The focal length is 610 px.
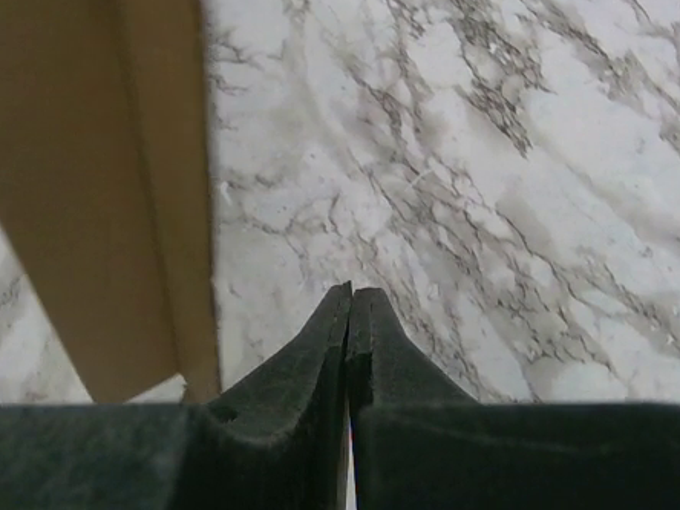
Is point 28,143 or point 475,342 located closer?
point 28,143

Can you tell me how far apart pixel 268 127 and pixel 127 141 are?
0.325m

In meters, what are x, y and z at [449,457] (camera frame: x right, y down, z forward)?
(0.006, 0.011, 0.033)

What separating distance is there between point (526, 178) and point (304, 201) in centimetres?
15.4

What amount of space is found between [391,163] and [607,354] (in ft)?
0.619

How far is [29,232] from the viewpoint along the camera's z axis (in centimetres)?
12.9

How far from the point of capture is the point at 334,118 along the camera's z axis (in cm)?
42.9

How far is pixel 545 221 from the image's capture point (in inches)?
15.64

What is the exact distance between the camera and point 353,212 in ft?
1.340

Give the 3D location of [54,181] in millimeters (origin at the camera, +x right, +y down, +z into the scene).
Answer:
(-55, -14, 119)

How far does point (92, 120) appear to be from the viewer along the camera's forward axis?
10.8 centimetres

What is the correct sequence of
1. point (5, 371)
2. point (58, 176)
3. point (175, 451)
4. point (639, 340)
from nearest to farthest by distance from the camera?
1. point (175, 451)
2. point (58, 176)
3. point (639, 340)
4. point (5, 371)

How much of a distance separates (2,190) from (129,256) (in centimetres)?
3.6

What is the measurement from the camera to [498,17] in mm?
444

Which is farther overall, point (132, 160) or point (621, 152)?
point (621, 152)

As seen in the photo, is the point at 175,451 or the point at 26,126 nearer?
the point at 175,451

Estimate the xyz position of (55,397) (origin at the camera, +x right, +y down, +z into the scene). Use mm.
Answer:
(-175, 88, 388)

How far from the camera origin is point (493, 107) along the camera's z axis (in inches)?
16.66

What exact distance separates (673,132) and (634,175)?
4.7 cm

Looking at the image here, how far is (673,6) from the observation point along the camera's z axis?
43.8 centimetres

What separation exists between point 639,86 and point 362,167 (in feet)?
0.700

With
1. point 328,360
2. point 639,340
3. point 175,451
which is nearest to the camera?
point 175,451

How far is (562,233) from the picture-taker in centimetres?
39.4
